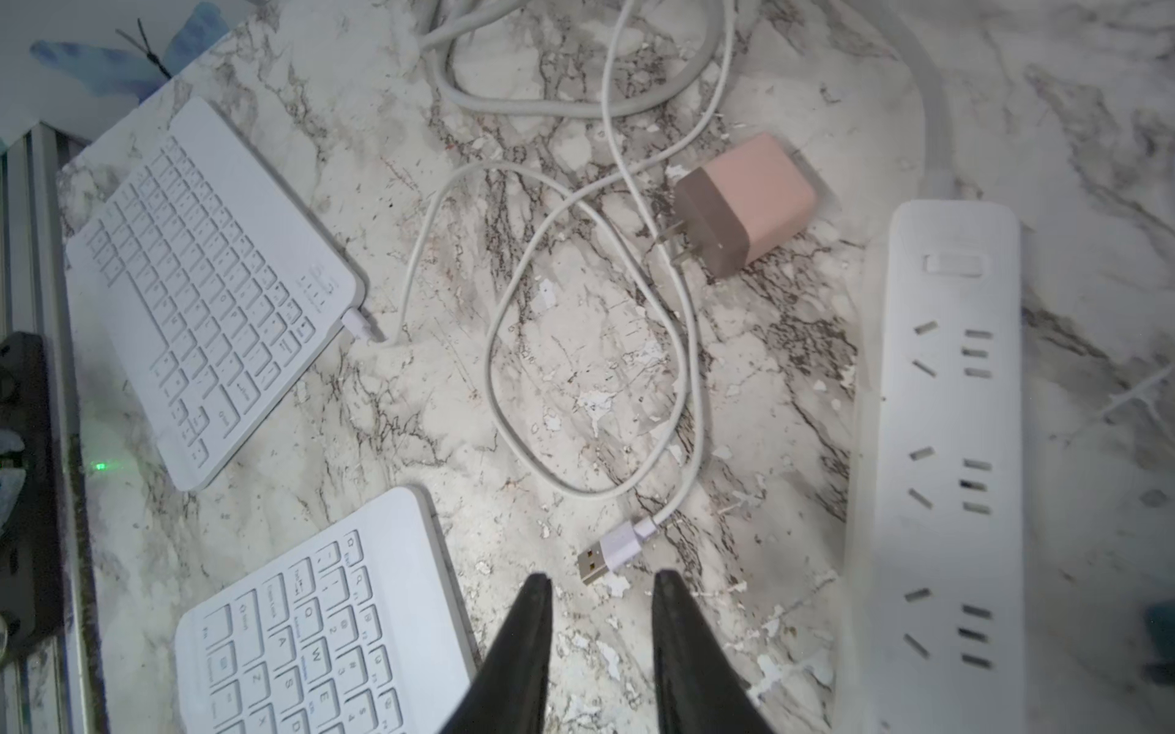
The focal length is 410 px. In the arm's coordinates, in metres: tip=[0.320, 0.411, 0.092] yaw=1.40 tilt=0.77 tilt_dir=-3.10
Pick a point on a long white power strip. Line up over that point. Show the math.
Long white power strip: pixel (932, 628)
Going straight down, the gripper lands at: (629, 555)
Offset right in the picture ≈ 0.094 m
Offset up in the picture ≈ -0.014 m
Picture right, in the arm's axes = (cos(yaw), sin(yaw)) = (cos(1.40), sin(1.40)) = (0.170, 0.985)
Picture up, in the arm's axes = (-sin(yaw), cos(yaw)) = (-0.985, 0.170)
Move = offset right × picture right + offset up × picture up = 0.094 × (0.170, 0.985) + (-0.014) × (-0.985, 0.170) = (0.030, 0.090) m
Goal = tip + move = (0.320, 0.411) + (0.030, 0.090) = (0.350, 0.501) m
Distance to move = √(0.030² + 0.090²) = 0.095 m
Lined up before moving (within 0.02 m)? 0.095 ≥ 0.02, so no
